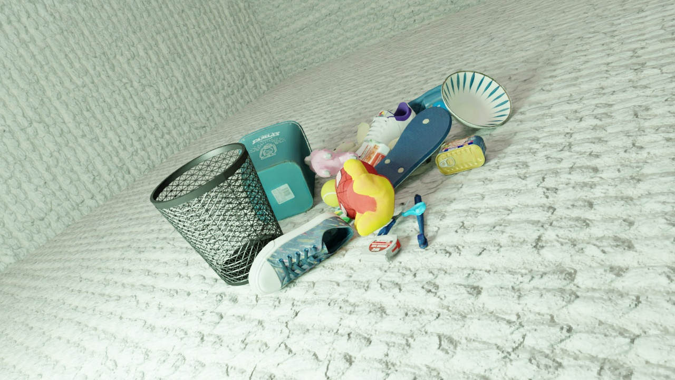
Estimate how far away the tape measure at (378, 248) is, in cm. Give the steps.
Edge pixels: (362, 250), (400, 248)
Actual span across the line of sight ≈ 6.8 cm
Apparent span = sqrt((400 - 362)^2 + (250 - 248)^2) = 38 px
Focal length ≈ 480 px
Depth = focal length * actual span / apparent span = 480 * 6.8 / 38 = 85.9 cm
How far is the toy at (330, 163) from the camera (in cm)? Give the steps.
Edge pixels: (304, 159), (357, 158)
Actual span across the line of sight ≈ 12.9 cm
Apparent span = sqrt((357 - 304)^2 + (159 - 158)^2) = 53 px
Depth = focal length * actual span / apparent span = 480 * 12.9 / 53 = 116.8 cm
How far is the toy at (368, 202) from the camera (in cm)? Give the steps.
Edge pixels: (361, 160), (361, 235)
Actual span across the line of sight ≈ 15.4 cm
Apparent span = 235 - 160 = 75 px
Depth = focal length * actual span / apparent span = 480 * 15.4 / 75 = 98.6 cm
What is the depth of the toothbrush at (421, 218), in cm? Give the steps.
Edge pixels: (416, 194), (423, 248)
Actual span across the line of sight ≈ 10.3 cm
Apparent span = sqrt((423 - 416)^2 + (248 - 194)^2) = 54 px
Depth = focal length * actual span / apparent span = 480 * 10.3 / 54 = 91.6 cm
